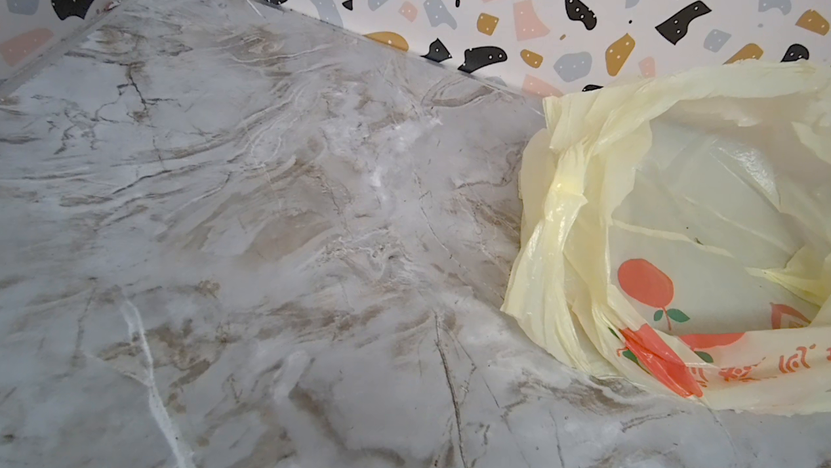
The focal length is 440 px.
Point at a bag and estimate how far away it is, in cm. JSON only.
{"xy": [757, 226], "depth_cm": 43.5}
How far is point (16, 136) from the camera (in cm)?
28.6
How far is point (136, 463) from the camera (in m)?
0.201
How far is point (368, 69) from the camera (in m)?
0.424
